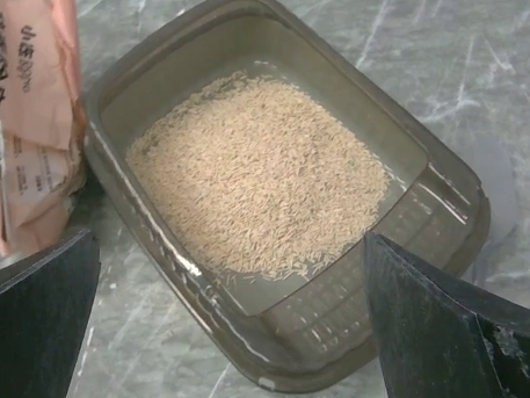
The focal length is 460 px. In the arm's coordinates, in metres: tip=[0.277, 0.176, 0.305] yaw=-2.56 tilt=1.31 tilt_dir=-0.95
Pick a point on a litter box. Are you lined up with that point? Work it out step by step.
Litter box: pixel (296, 333)
Going straight down, the gripper lands at: (279, 330)
Offset right in the image ≈ 0.013 m
Offset up in the image ≈ -0.002 m
Image right, in the arm's axes = (cos(yaw), sin(yaw)) = (cos(-2.56), sin(-2.56)) = (-0.836, -0.549)
Image up, in the arm's axes = (-sin(yaw), cos(yaw)) = (0.549, -0.836)
Move = offset right × image right + offset up × image up = 0.013 × (-0.836, -0.549) + (-0.002) × (0.549, -0.836) = (-0.012, -0.005) m
New position = tip + move = (0.277, 0.176) + (-0.012, -0.005) = (0.265, 0.171) m
Distance to move = √((-0.012)² + (-0.005)²) = 0.013 m
Lined up (within 0.02 m)? 0.013 < 0.02, so yes
